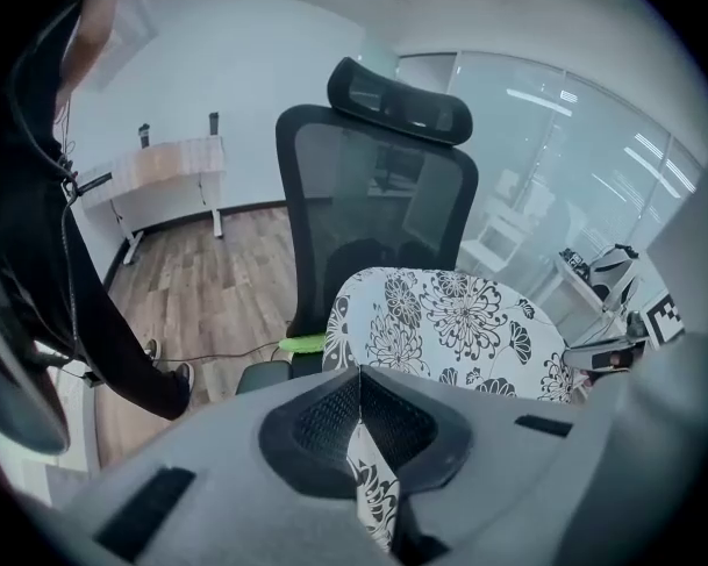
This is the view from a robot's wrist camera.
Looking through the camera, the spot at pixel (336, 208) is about 34 cm away.
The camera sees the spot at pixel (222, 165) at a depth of 101 cm.
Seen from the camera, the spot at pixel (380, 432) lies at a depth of 8 cm.
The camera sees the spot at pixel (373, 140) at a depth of 31 cm.
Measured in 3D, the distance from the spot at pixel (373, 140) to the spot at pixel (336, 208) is 17 cm.
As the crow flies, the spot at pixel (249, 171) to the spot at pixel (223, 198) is 40 cm.
